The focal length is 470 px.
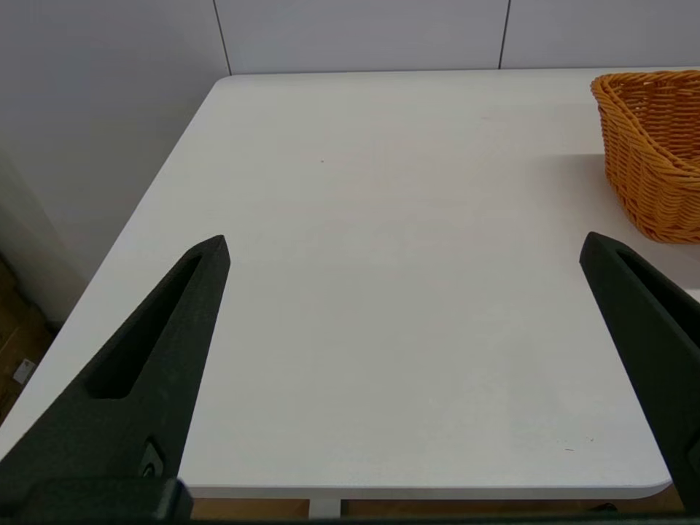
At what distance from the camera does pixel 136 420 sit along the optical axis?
0.072 meters

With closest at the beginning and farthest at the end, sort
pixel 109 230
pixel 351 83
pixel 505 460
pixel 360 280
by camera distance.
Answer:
pixel 505 460, pixel 360 280, pixel 351 83, pixel 109 230

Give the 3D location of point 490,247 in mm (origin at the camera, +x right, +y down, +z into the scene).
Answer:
(123, -13, 406)

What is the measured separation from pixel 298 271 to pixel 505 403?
0.633 feet

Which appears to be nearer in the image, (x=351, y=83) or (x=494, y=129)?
(x=494, y=129)

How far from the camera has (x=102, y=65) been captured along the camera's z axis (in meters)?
0.705

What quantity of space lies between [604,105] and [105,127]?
72.5cm

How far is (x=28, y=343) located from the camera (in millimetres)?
1258

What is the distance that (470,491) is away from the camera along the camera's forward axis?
0.865 ft

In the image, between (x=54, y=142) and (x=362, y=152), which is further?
(x=54, y=142)

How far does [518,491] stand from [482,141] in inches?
15.48

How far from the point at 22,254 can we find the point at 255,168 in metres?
0.890

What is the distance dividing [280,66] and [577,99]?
1.367 feet

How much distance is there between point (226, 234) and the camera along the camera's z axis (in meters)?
0.435

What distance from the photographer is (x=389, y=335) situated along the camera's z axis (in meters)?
0.343

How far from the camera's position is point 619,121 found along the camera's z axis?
1.279 ft

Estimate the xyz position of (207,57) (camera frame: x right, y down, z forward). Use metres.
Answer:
(-0.203, -0.294, 0.688)

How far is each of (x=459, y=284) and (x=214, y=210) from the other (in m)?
0.244

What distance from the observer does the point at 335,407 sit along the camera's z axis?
30.3 centimetres

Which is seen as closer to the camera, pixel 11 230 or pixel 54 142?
pixel 54 142

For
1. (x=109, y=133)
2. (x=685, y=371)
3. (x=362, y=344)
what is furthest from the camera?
(x=109, y=133)

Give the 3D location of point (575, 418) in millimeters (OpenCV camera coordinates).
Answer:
(143, 99, 286)

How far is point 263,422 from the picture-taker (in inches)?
11.73
